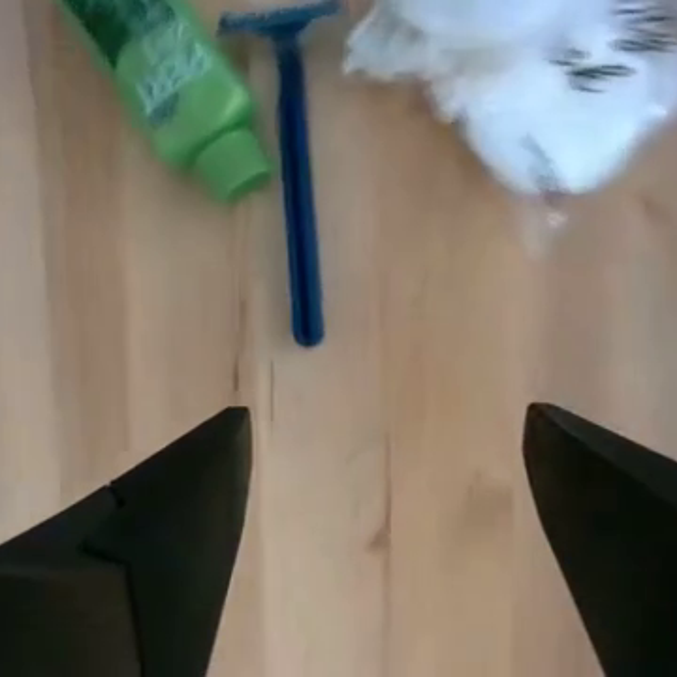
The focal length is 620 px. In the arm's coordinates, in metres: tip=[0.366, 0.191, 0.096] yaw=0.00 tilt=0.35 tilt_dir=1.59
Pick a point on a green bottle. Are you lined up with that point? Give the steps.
Green bottle: pixel (185, 93)
Going straight down, the gripper lands at: (375, 385)
Gap right in the picture ≈ -0.060 m
Gap up in the picture ≈ 0.092 m
Picture right, in the arm's axes = (cos(yaw), sin(yaw)) = (cos(0.00), sin(0.00)) = (1.000, 0.000)
Picture up, in the arm's axes = (-sin(yaw), cos(yaw)) = (0.000, 1.000)
Move = gap right × picture right + gap up × picture up = -0.060 × (1.000, 0.000) + 0.092 × (0.000, 1.000) = (-0.060, 0.092) m
New position = tip + move = (0.366, 0.191) + (-0.060, 0.092) = (0.306, 0.283) m
Distance to move = √((-0.060)² + 0.092²) = 0.110 m
Lined up (within 0.02 m)? 0.110 ≥ 0.02, so no
